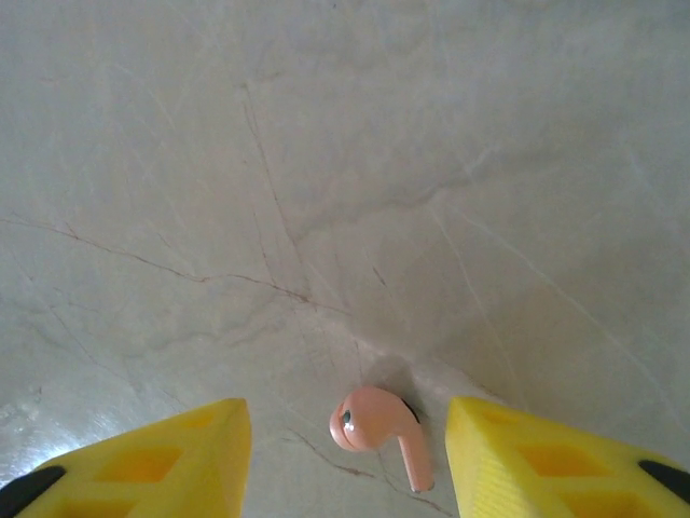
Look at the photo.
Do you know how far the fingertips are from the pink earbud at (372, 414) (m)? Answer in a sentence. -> The pink earbud at (372, 414) is located 0.015 m from the end effector's fingertips.
